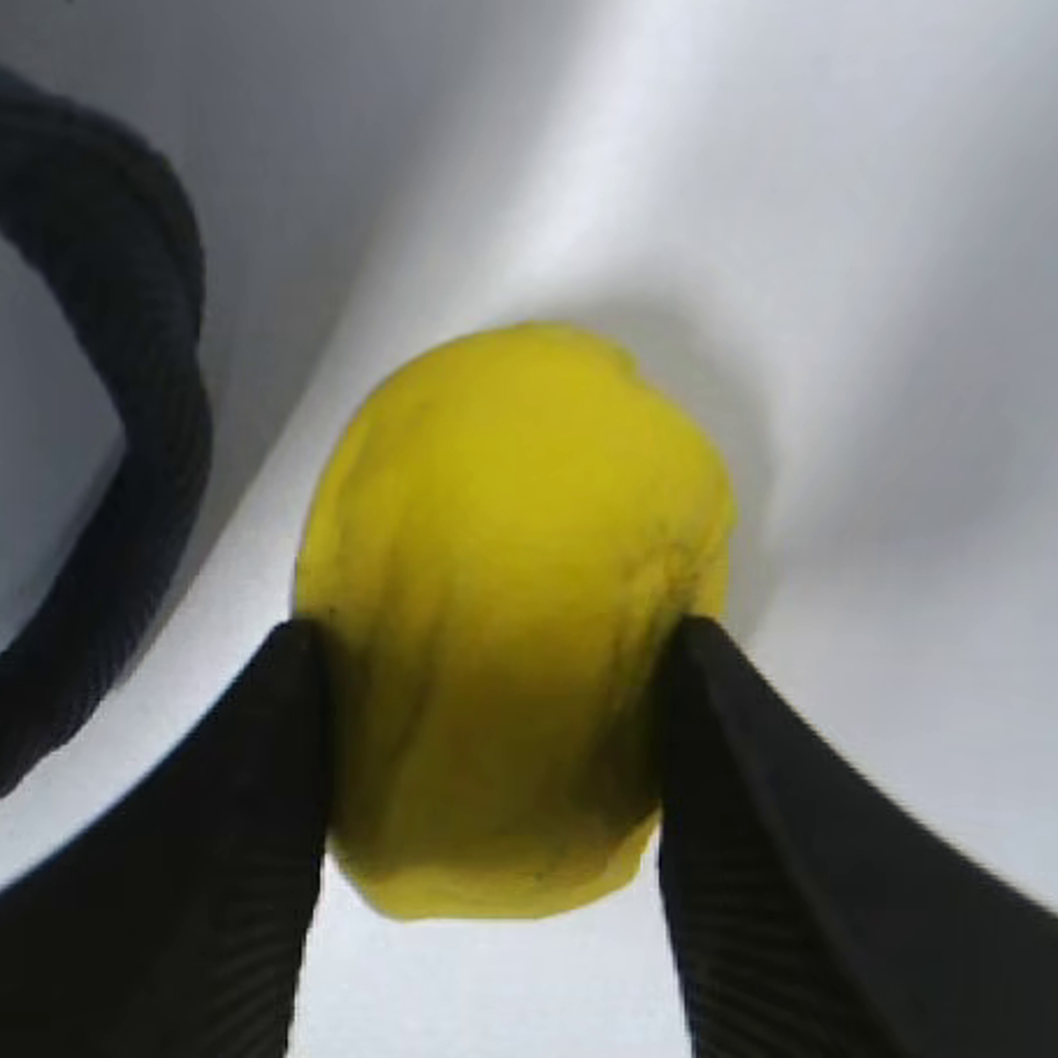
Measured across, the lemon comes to 0.04 meters.
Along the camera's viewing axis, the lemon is 0.11 meters out.
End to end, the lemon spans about 0.06 meters.
